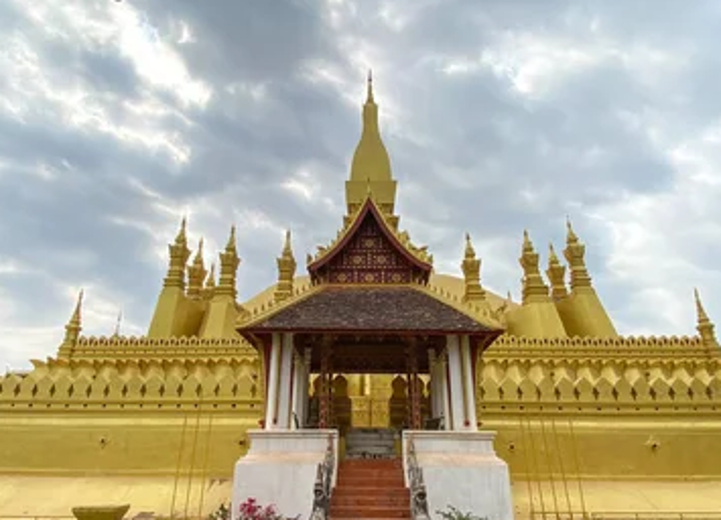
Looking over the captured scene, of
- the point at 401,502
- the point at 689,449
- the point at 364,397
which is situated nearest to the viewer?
the point at 401,502

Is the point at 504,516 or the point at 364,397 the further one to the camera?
the point at 364,397

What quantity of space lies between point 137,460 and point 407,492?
7831mm

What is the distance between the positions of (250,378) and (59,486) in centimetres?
533

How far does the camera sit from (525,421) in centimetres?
1413

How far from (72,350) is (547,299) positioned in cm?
1963

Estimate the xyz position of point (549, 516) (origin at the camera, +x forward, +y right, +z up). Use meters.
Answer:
(11.94, 4.26, -5.83)

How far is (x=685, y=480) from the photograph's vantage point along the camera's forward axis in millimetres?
13271

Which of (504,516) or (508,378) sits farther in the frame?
(508,378)

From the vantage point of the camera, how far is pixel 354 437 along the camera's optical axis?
1293cm

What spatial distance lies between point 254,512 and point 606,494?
852 cm

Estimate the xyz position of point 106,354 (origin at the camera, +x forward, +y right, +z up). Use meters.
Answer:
(19.76, -9.45, -3.56)

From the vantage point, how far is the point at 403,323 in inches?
445

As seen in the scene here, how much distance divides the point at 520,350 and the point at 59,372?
1551cm

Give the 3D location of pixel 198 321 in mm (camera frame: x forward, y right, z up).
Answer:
(25369, -7724, -3012)

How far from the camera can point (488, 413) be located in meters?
14.2

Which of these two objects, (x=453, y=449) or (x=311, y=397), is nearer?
(x=453, y=449)

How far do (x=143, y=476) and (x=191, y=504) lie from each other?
2092 millimetres

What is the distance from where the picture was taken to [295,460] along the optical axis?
1019 cm

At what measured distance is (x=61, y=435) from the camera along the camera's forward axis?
1410 cm

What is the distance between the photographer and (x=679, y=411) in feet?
46.5

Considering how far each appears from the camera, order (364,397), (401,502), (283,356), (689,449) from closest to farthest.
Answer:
1. (401,502)
2. (283,356)
3. (689,449)
4. (364,397)

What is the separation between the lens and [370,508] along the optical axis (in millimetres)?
9631
